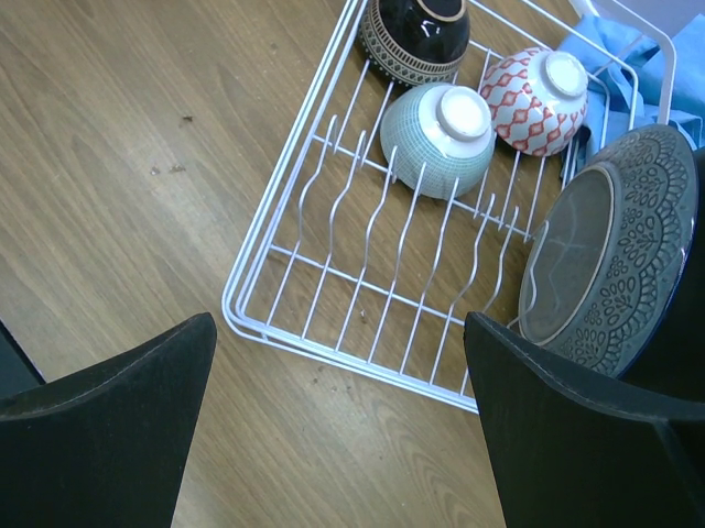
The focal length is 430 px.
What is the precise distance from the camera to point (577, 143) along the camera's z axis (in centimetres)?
46.6

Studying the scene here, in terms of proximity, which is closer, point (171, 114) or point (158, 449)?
point (158, 449)

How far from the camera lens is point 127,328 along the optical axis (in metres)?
0.325

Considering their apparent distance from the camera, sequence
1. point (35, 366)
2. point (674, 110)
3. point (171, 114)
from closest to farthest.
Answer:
point (35, 366)
point (171, 114)
point (674, 110)

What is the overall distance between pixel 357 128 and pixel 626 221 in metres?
0.252

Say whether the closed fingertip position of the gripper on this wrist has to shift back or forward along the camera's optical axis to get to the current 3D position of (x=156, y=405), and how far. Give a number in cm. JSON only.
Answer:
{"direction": "back", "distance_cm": 4.3}

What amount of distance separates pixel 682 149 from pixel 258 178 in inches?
12.08

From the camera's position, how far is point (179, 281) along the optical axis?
343 mm

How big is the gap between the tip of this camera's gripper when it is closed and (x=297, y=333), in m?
0.223

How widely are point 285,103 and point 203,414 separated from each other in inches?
10.99

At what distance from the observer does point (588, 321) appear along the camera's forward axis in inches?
10.44

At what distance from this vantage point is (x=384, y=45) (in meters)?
0.393

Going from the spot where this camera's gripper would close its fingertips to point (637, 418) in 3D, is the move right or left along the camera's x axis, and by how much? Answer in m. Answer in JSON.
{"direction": "right", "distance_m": 0.044}

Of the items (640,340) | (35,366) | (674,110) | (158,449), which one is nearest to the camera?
(158,449)

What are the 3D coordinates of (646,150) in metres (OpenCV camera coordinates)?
(0.187, -0.075, 0.275)

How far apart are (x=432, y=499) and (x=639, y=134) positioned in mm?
331

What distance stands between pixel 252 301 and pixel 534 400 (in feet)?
0.969

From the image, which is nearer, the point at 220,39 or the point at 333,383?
the point at 333,383

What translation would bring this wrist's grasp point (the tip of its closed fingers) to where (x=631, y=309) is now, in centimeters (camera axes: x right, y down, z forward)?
(16.0, 0.5, 9.0)

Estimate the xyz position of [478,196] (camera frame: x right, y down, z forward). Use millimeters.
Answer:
(128, -73, 448)

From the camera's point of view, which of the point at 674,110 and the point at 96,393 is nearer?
the point at 96,393

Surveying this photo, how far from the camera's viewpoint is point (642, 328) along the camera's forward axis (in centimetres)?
23.4

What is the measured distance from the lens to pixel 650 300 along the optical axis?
23.2 centimetres

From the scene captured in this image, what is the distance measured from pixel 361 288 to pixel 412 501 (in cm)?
18.8

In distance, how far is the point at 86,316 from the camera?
0.318m

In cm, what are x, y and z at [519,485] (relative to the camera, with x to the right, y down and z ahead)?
(3.8, 5.1, 9.9)

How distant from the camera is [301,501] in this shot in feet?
1.118
